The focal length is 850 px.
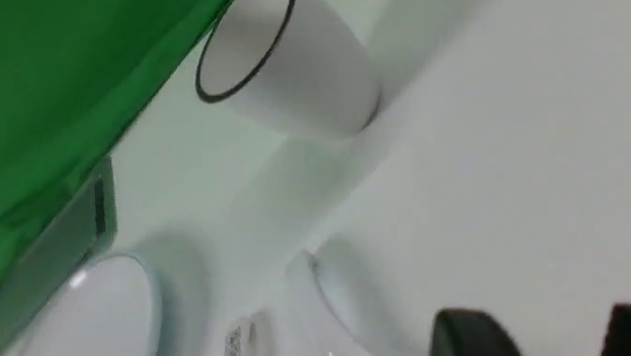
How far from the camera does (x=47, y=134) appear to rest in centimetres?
68.7

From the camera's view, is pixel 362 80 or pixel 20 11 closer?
pixel 362 80

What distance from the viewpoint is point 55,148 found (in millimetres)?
695

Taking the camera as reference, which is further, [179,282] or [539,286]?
[179,282]

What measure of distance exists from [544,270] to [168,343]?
25.7cm

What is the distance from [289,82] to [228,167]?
17.6 centimetres

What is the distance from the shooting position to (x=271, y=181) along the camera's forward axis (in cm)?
51.1

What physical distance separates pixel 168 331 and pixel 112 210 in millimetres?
196

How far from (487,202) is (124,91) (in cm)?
39.4

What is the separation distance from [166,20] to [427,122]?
0.301m

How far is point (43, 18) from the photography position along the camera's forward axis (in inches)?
24.85

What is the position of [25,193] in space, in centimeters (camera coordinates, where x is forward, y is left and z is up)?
(71.3, 24.8, -1.4)

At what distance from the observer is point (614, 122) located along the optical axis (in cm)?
33.5

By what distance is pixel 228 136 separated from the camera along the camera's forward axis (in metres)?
0.585

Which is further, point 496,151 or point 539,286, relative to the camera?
point 496,151

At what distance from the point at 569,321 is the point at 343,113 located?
0.162 metres

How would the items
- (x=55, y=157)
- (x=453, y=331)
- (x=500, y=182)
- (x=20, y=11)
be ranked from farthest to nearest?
(x=55, y=157) → (x=20, y=11) → (x=500, y=182) → (x=453, y=331)

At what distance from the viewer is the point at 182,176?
0.611m

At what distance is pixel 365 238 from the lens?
0.416m

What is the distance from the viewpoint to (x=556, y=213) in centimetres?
33.7

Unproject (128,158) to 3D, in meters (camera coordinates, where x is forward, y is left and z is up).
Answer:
(0.717, 0.159, 0.016)

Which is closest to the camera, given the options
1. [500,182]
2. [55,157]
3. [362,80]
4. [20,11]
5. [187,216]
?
[500,182]

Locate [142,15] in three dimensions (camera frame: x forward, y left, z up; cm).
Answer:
(64.6, 13.3, 12.5)
